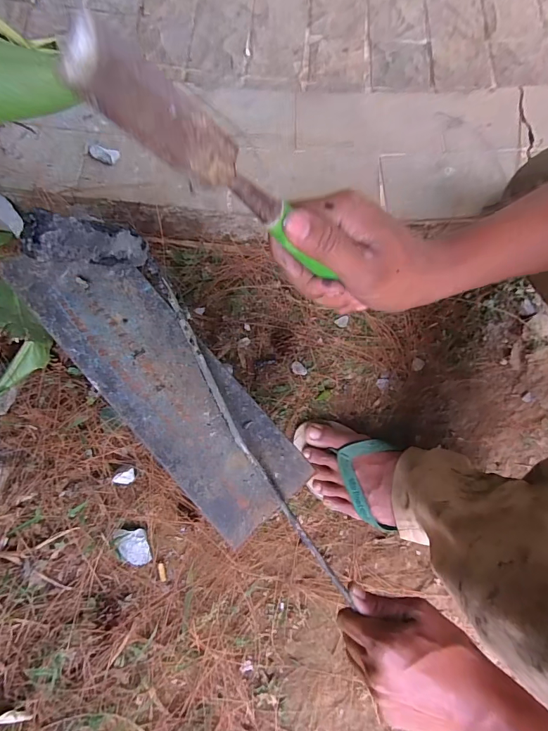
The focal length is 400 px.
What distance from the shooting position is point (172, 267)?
0.576 metres

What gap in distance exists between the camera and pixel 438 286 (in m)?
0.302

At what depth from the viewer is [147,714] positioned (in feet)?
1.428

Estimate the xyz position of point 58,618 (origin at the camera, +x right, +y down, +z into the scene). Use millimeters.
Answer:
(-264, 309, 436)

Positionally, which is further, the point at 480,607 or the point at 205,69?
the point at 205,69

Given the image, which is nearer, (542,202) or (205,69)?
(542,202)

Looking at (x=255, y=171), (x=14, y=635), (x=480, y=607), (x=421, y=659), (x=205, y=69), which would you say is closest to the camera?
(x=480, y=607)

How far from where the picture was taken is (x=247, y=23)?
31.55 inches

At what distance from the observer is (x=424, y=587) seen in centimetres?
52.1

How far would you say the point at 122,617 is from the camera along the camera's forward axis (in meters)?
0.450

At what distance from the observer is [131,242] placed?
12.93 inches

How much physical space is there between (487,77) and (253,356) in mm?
704

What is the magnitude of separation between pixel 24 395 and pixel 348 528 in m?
0.467

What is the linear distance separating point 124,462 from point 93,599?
17.4cm

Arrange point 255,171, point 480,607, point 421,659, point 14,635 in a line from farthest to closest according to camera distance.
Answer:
1. point 255,171
2. point 14,635
3. point 421,659
4. point 480,607

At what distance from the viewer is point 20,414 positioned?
493mm

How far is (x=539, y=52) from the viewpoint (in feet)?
2.798

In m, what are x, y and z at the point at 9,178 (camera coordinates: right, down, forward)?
(-0.355, -0.246, 0.523)

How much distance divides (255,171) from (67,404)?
0.402 meters

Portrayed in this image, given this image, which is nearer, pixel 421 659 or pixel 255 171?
pixel 421 659

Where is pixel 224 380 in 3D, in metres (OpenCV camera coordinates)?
(-0.047, 0.016, 0.360)

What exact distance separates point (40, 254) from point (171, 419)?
0.536ft

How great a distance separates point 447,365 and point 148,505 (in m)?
0.467
